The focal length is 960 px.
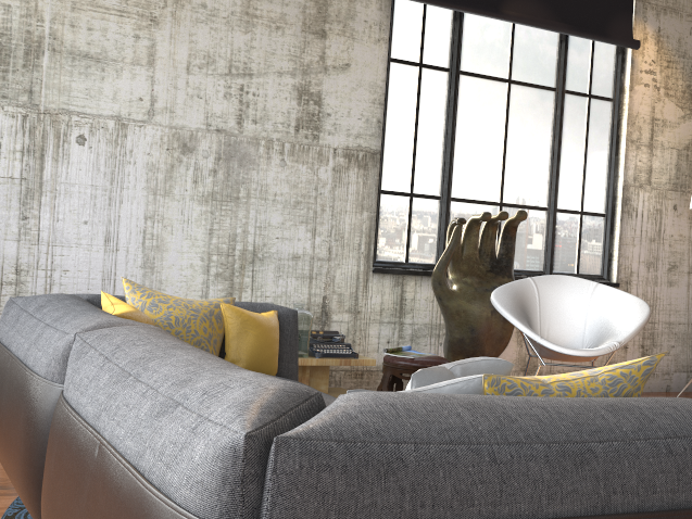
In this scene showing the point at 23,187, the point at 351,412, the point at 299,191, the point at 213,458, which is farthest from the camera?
the point at 299,191

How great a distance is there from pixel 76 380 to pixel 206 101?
172 inches

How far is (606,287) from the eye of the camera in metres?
6.70

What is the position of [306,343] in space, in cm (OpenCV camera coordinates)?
(-26, 57, 652)

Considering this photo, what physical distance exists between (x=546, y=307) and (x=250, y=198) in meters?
2.22

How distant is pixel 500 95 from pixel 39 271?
13.1 feet

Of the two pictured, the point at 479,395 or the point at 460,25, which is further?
the point at 460,25

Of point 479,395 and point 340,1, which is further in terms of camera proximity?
point 340,1

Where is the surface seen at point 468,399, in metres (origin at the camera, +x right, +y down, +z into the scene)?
(0.24, 0.27, 1.90)

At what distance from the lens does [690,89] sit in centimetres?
892

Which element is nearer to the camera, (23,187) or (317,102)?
(23,187)

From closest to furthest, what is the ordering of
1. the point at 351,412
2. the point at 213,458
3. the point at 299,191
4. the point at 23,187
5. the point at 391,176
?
the point at 213,458 < the point at 351,412 < the point at 23,187 < the point at 299,191 < the point at 391,176

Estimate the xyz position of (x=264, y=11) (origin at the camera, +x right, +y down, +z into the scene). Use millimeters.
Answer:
(-584, -1779, 6847)

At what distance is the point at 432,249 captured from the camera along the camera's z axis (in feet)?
25.4

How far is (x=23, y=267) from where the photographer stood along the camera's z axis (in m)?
6.14

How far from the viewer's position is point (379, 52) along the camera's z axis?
24.0 ft

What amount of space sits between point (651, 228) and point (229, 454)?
779 cm

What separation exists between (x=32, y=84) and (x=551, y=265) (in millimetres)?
4520

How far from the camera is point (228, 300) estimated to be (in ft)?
13.6

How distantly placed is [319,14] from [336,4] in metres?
0.16

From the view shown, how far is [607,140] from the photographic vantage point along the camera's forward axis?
339 inches

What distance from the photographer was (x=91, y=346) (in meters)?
2.66

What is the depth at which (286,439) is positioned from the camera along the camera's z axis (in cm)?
156
